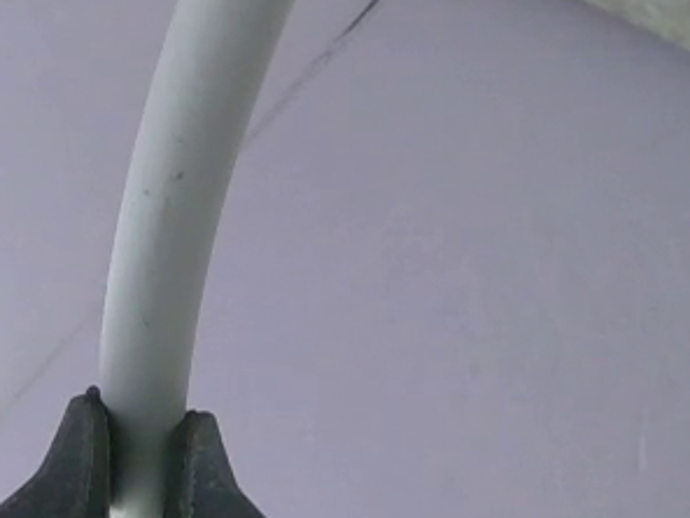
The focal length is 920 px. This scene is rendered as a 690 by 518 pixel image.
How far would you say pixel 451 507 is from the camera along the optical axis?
516 mm

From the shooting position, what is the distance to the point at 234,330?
0.640 metres

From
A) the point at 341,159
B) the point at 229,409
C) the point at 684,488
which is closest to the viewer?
the point at 684,488

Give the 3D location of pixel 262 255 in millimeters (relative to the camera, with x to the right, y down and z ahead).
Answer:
(-61, -2, 659)

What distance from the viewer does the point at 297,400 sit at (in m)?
0.591

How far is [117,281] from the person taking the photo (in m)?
0.127

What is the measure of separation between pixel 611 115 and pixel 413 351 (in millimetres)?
183

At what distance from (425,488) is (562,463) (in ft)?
0.252

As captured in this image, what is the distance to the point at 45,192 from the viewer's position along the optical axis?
638 millimetres

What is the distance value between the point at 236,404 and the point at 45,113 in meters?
0.238

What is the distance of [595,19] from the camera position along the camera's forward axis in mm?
609

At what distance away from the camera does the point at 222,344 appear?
63.9cm

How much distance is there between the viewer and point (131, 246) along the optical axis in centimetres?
12.4

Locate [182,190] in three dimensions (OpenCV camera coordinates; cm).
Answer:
(-2.2, -0.9, 12.0)

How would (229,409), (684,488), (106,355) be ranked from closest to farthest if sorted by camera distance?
(106,355) → (684,488) → (229,409)

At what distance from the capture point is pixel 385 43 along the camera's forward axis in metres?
0.693

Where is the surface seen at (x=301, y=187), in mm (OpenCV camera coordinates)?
(-33, -51, 669)

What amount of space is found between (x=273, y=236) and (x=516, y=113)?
18.3cm

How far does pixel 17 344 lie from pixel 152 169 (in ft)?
2.045

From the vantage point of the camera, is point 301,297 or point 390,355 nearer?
point 390,355

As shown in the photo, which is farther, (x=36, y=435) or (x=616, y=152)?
(x=36, y=435)

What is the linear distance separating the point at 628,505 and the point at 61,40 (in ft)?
1.429

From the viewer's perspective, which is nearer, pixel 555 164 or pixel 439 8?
pixel 555 164
